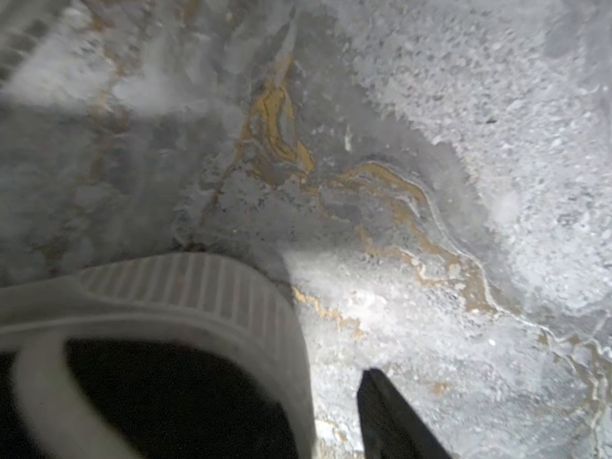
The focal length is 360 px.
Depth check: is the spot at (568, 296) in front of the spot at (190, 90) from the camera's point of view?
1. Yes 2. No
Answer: 2
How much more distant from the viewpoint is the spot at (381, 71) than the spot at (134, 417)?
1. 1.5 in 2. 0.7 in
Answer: 1
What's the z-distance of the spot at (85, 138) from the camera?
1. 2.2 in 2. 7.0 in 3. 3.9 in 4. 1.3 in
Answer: 3
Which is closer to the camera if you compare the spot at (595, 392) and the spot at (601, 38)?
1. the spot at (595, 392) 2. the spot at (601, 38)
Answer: 2
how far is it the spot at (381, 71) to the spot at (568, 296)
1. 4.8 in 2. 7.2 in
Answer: 1
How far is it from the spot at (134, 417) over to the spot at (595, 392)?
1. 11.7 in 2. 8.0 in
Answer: 2
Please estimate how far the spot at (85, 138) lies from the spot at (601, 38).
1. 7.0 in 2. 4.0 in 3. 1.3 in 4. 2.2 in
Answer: 1
